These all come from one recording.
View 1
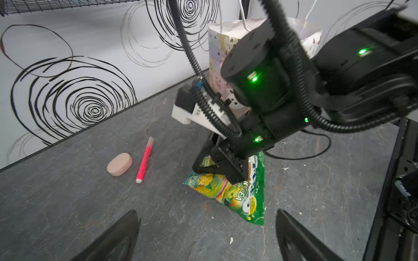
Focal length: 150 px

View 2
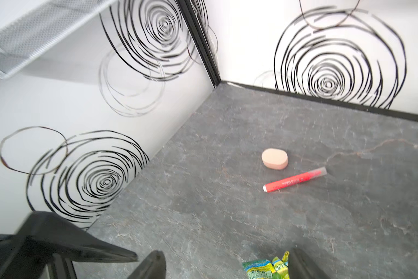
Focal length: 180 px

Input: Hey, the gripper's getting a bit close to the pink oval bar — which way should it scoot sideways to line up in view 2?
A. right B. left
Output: A. right
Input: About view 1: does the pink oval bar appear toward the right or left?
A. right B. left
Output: B. left
